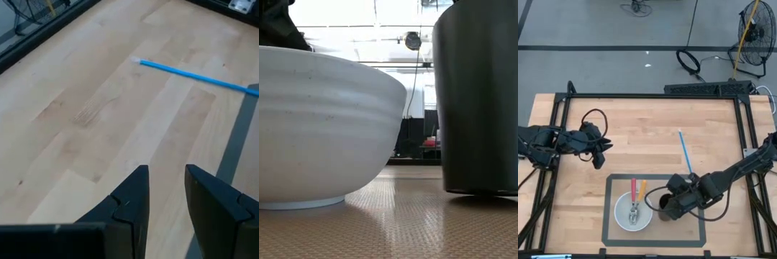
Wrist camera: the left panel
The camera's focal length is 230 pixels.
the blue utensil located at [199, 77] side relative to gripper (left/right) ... right
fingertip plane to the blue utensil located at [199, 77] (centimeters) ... 36.1
